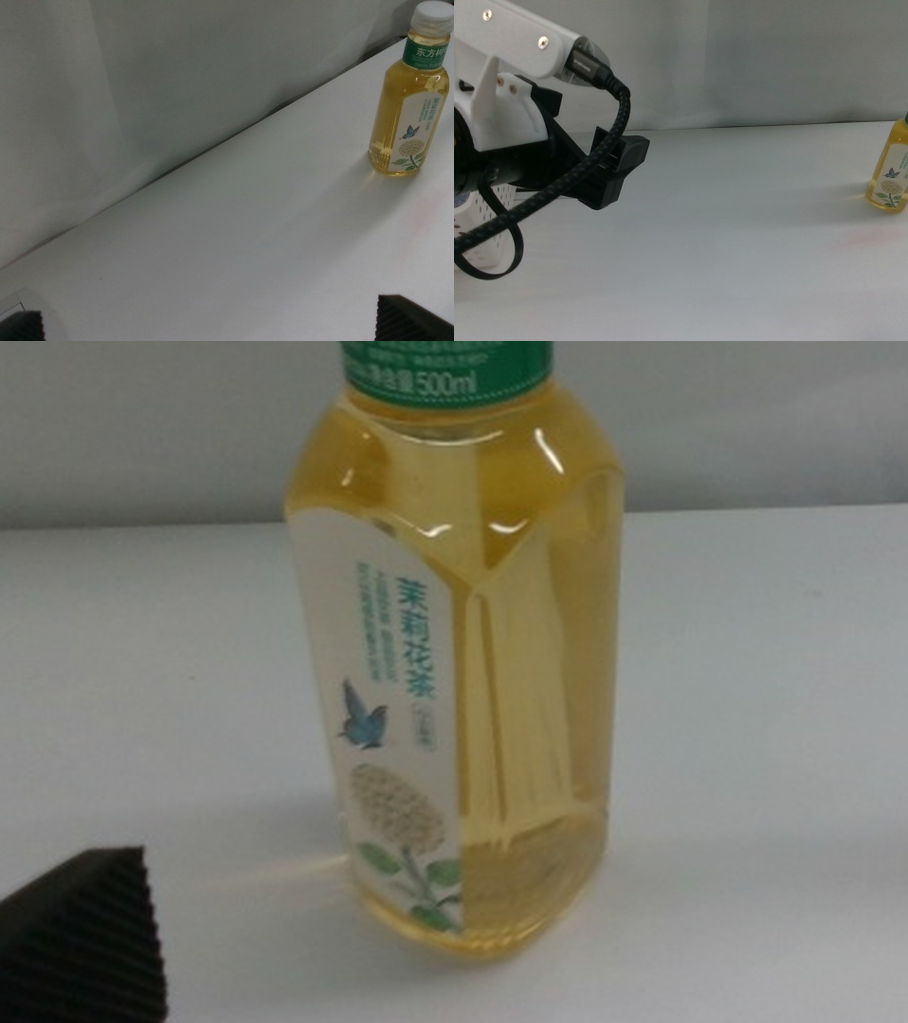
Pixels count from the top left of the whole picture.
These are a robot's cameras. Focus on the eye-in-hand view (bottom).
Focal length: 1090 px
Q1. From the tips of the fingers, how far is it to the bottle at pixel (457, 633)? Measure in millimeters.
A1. 97 mm

